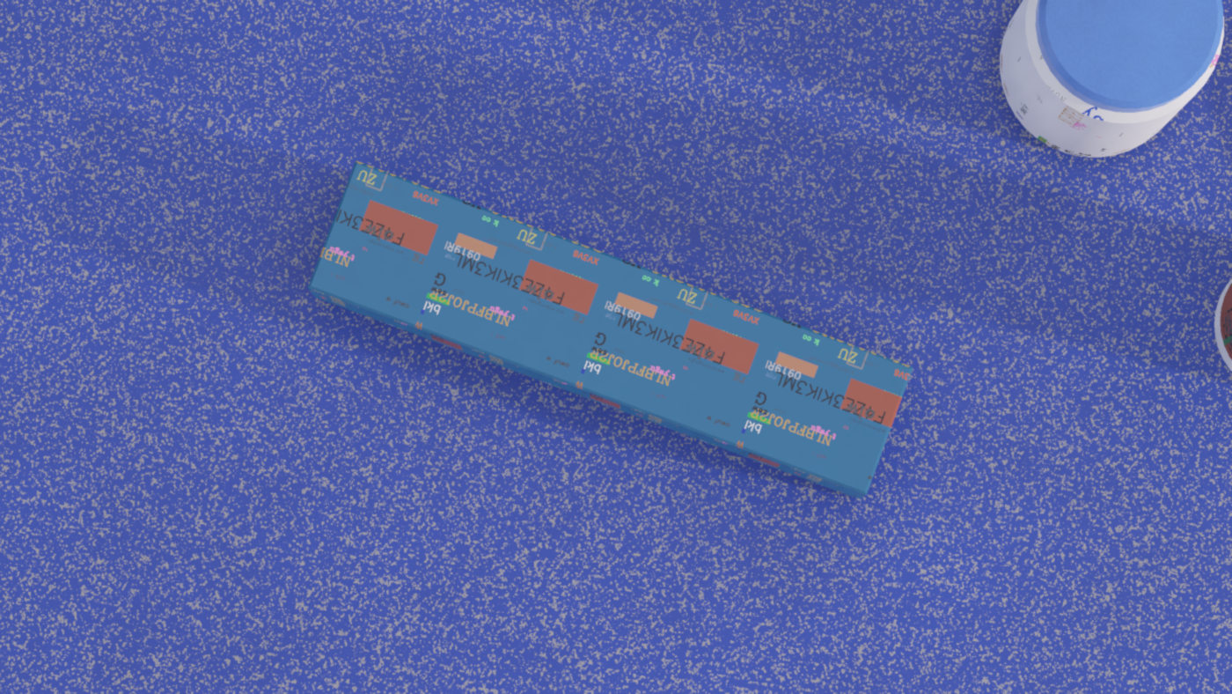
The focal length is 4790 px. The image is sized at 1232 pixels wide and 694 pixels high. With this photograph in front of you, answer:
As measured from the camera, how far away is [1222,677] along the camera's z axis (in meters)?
1.590

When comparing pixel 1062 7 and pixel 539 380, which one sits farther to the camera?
pixel 539 380

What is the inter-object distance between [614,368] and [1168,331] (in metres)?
0.189

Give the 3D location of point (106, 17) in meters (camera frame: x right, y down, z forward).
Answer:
(-0.170, -0.110, 1.605)

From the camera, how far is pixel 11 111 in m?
1.602

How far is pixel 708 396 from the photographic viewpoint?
1557 mm

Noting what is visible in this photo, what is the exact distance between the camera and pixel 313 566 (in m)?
1.592

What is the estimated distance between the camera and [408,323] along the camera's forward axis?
1.559m

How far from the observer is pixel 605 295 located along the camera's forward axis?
1.559 meters

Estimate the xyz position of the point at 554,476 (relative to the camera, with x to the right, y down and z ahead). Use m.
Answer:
(-0.020, 0.043, 1.594)

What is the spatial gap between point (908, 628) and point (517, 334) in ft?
0.542

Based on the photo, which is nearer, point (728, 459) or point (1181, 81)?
point (1181, 81)

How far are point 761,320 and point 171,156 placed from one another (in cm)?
20.8

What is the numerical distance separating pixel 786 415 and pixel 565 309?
0.261 ft

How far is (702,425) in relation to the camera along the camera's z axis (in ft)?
5.105

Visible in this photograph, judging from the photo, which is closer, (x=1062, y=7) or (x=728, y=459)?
(x=1062, y=7)

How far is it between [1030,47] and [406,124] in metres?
0.225

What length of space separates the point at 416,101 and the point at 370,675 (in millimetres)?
192

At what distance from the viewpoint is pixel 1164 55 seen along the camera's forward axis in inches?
58.34

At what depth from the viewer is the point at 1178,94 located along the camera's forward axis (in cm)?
148.3

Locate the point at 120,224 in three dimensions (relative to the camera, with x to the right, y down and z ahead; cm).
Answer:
(-16.5, -4.1, 160.0)
